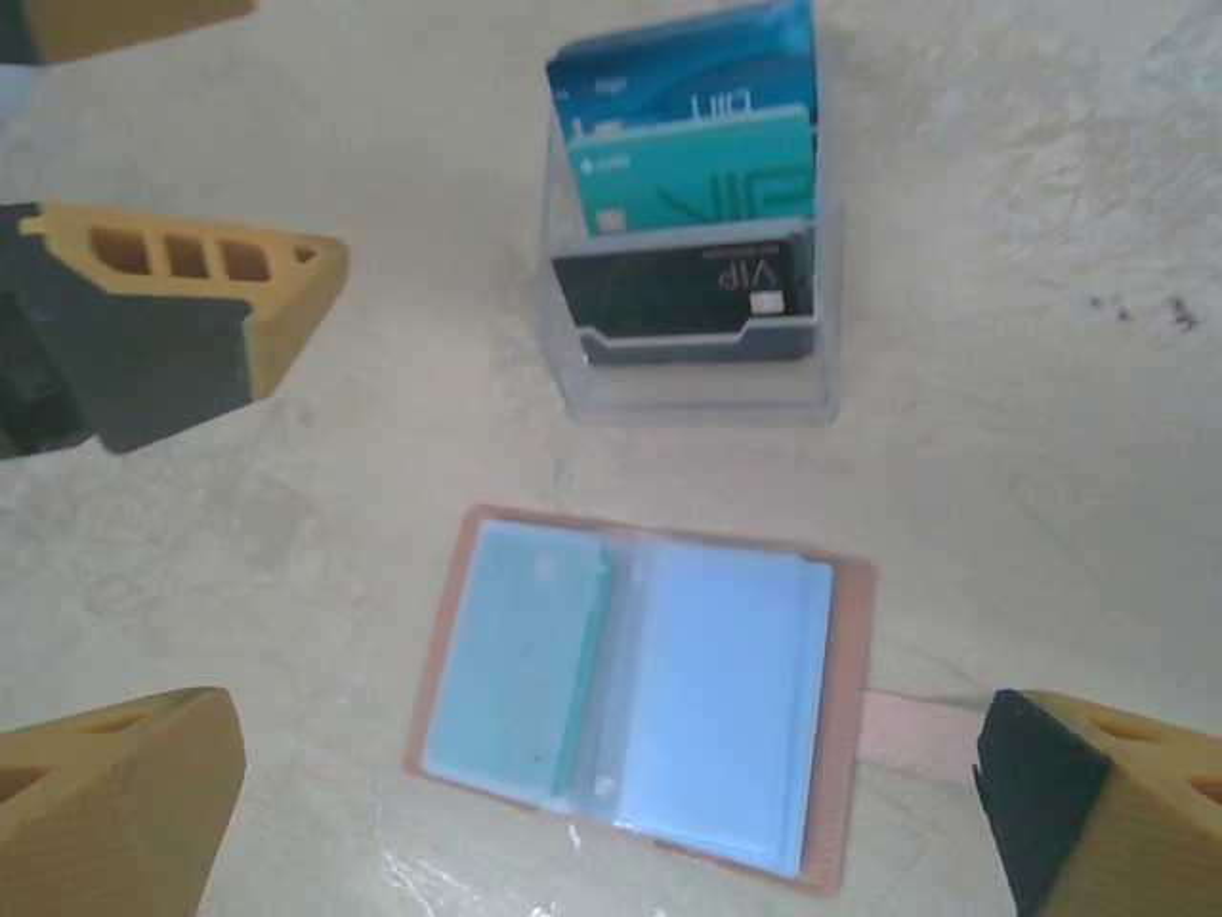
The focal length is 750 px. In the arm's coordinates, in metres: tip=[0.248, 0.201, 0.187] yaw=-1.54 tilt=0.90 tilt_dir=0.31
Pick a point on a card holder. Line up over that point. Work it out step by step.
Card holder: pixel (640, 707)
Going straight down, the gripper lands at: (784, 747)
Offset right in the image ≈ -0.048 m
Offset up in the image ≈ 0.013 m
Image right, in the arm's axes = (cos(yaw), sin(yaw)) = (cos(-1.54), sin(-1.54)) = (0.031, -1.000)
Image up, in the arm's axes = (-sin(yaw), cos(yaw)) = (1.000, 0.031)
Move = offset right · image right + offset up · image up = -0.048 · (0.031, -1.000) + 0.013 · (1.000, 0.031) = (0.012, 0.048) m
New position = tip + move = (0.248, 0.201) + (0.012, 0.048) = (0.260, 0.249) m
Length of the move = √(0.012² + 0.048²) = 0.049 m
Lined up before moving (within 0.02 m)? 0.049 ≥ 0.02, so no
